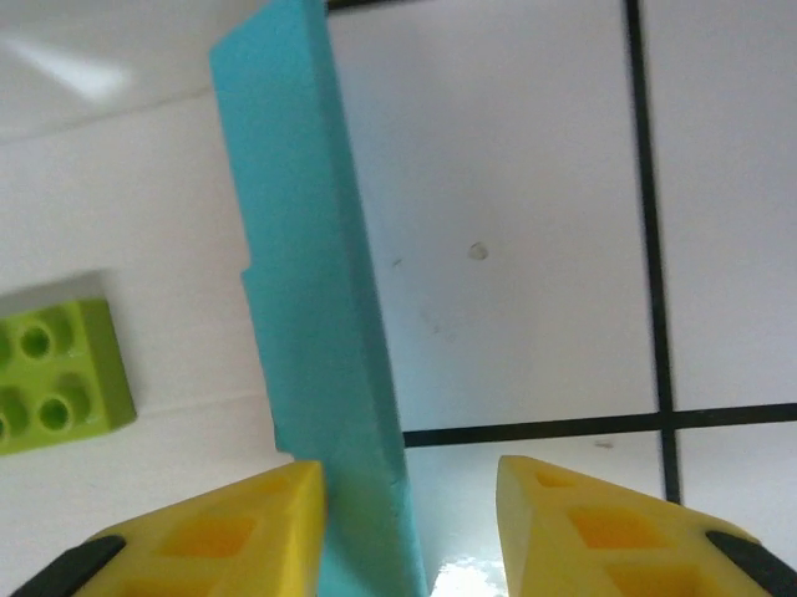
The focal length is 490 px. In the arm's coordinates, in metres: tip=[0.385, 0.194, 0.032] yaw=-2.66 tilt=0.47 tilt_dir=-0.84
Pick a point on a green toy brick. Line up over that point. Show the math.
Green toy brick: pixel (65, 392)
Where the gripper would land: (419, 450)
Error right in the picture ≈ -0.080 m
Error up in the picture ≈ 0.016 m
Picture right, in the arm's axes = (cos(yaw), sin(yaw)) = (cos(-2.66), sin(-2.66)) = (-0.886, -0.463)
Picture up, in the arm's axes = (-sin(yaw), cos(yaw)) = (0.463, -0.886)
Move = error right × picture right + error up × picture up = -0.080 × (-0.886, -0.463) + 0.016 × (0.463, -0.886) = (0.078, 0.023) m
Goal = tip + move = (0.385, 0.194) + (0.078, 0.023) = (0.463, 0.217) m
Distance to move = √(0.078² + 0.023²) = 0.081 m
Lined up to begin with (within 0.02 m)? 0.081 ≥ 0.02, so no
